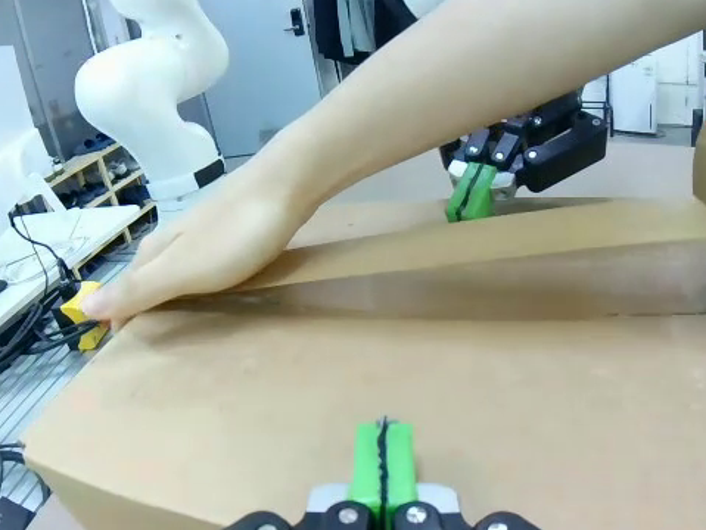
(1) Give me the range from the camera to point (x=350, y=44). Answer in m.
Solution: about 3.55 m
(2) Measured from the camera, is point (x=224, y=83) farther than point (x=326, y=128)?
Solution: yes
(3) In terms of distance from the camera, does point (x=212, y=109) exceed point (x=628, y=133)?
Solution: yes
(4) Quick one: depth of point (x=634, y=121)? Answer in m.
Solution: about 3.29 m
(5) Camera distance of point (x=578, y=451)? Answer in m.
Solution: about 0.15 m
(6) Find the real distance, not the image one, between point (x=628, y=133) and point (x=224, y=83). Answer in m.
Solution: about 2.99 m
